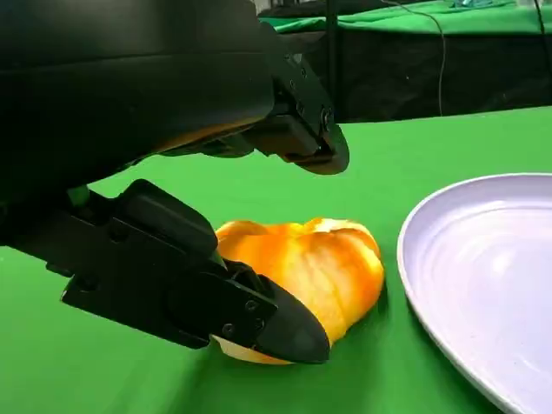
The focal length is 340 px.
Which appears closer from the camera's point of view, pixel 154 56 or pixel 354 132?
pixel 154 56

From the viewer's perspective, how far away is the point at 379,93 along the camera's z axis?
0.770 m

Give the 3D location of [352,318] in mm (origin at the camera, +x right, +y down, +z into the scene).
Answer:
(36, 52, 158)

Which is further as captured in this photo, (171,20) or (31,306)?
(31,306)

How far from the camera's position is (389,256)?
0.221m

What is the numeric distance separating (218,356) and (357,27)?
717mm

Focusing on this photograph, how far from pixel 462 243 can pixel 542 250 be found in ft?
0.144

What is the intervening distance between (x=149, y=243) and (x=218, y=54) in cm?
4.6

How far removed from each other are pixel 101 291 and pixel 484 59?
33.51 inches

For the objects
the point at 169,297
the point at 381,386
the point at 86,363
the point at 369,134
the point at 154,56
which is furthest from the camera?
the point at 369,134

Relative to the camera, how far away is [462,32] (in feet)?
2.245

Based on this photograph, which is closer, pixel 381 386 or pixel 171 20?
pixel 171 20

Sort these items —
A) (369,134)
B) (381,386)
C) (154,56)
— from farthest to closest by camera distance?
(369,134)
(381,386)
(154,56)

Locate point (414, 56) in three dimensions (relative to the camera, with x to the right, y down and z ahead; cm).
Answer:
(29.2, -31.9, 71.6)

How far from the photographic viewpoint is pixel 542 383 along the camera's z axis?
0.136 metres

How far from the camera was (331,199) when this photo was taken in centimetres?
29.4

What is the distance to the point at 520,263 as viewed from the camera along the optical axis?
0.194 meters

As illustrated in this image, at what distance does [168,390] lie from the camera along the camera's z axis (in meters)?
0.160

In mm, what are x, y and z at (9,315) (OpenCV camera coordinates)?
(-172, 70, 220)

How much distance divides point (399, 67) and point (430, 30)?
8.8 cm

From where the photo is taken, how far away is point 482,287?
0.599 ft

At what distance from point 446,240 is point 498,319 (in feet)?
0.204

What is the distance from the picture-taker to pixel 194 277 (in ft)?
0.287
